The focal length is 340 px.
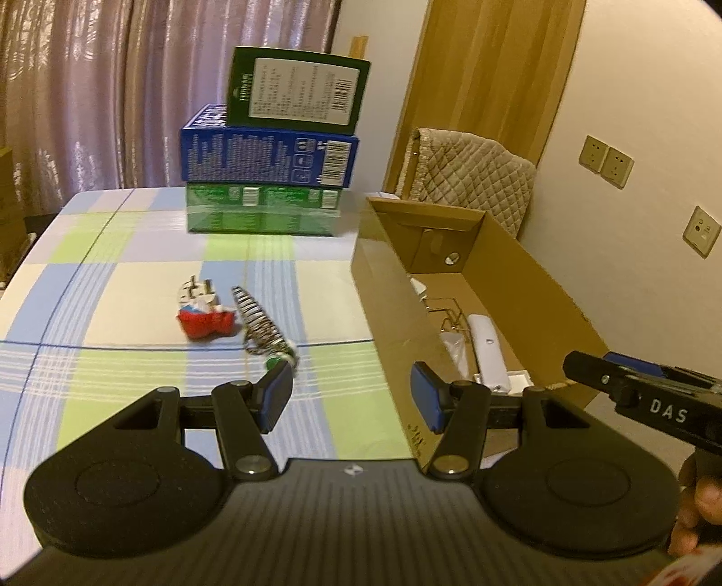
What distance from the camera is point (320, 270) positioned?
52.3cm

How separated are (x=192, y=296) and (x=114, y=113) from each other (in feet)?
4.276

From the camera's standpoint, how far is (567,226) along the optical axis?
825mm

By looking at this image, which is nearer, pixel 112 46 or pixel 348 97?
pixel 348 97

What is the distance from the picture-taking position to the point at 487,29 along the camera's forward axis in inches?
23.03

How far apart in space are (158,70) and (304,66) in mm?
1113

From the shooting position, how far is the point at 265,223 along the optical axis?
0.553 m

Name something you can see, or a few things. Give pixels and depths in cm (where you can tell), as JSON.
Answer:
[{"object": "red-and-white plug", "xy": [203, 315], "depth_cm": 35.3}, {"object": "checked tablecloth", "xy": [136, 288], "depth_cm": 40.6}, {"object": "cardboard box", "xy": [388, 310], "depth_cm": 37.1}, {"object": "wire spring", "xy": [260, 322]}]

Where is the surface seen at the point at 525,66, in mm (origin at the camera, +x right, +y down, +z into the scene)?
(455, -587, 668)

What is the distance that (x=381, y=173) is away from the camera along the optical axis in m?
0.823

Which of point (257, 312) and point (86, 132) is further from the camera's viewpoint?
point (86, 132)

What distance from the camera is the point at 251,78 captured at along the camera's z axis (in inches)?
15.63

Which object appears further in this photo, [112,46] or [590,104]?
[112,46]

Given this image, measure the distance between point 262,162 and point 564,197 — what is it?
833mm

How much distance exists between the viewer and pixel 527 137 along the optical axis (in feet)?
2.695

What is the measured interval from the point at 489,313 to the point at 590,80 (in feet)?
2.583

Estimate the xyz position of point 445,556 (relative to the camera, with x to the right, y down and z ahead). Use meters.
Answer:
(0.014, 0.041, 0.037)

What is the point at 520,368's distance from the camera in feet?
1.408
